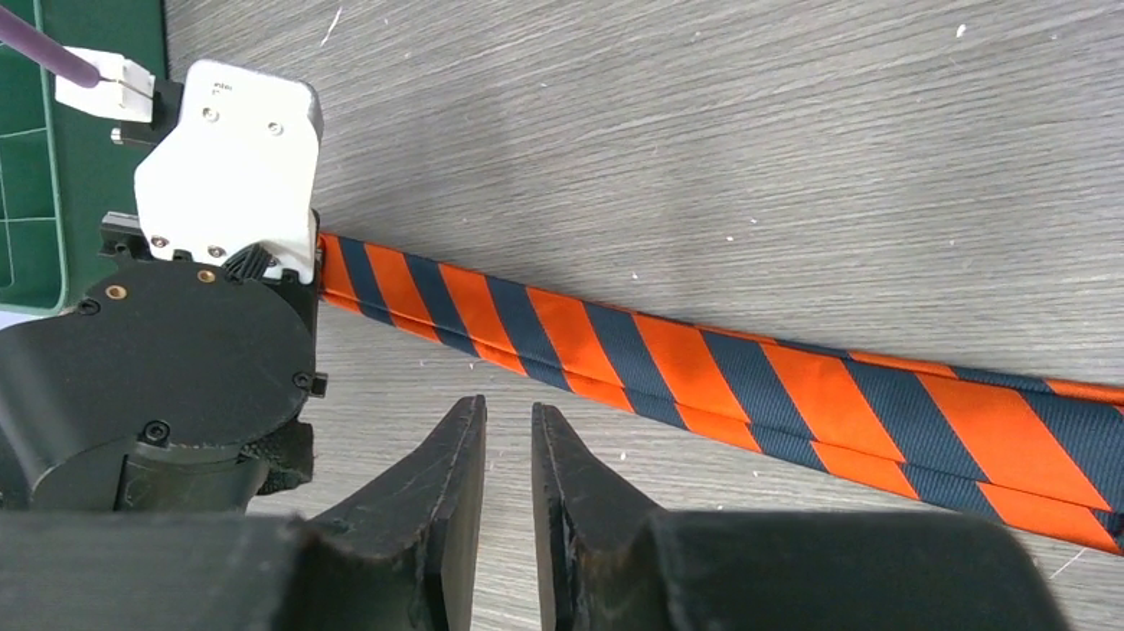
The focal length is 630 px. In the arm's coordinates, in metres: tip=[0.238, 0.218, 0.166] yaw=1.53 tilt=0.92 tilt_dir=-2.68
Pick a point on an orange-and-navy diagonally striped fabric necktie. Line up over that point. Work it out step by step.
Orange-and-navy diagonally striped fabric necktie: pixel (995, 445)
Spot straight below the gripper: (686, 357)
Gap right in the image ≈ 0.110 m
Gap up in the image ≈ -0.025 m
Image right, in the arm's axes = (cos(yaw), sin(yaw)) = (cos(1.53), sin(1.53)) = (0.041, 0.999)
Image up, in the arm's axes = (-sin(yaw), cos(yaw)) = (-0.999, 0.041)
Move = gap right × image right + gap up × image up = 0.110 × (0.041, 0.999) + (-0.025) × (-0.999, 0.041) = (0.029, 0.109) m
Target = tip + move = (0.238, 0.218) + (0.029, 0.109) = (0.267, 0.327) m
Length of the move = √(0.029² + 0.109²) = 0.113 m
Lined up before the move (within 0.02 m)? 0.113 ≥ 0.02, so no
